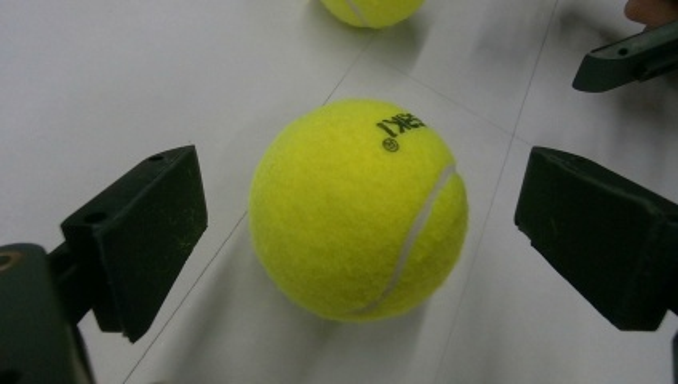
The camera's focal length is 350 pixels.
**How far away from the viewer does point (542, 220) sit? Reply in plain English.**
The range from the camera to point (542, 220) is 8.4 centimeters.

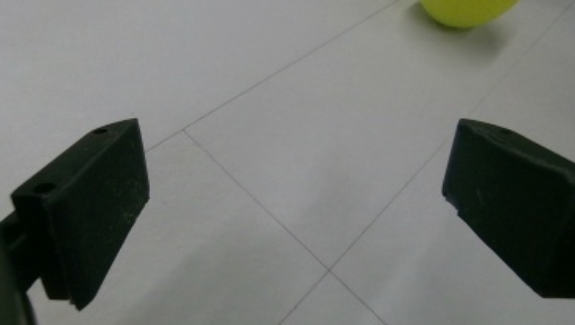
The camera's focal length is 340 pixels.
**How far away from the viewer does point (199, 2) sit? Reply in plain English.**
The range from the camera to point (199, 2) is 22.1 centimeters.

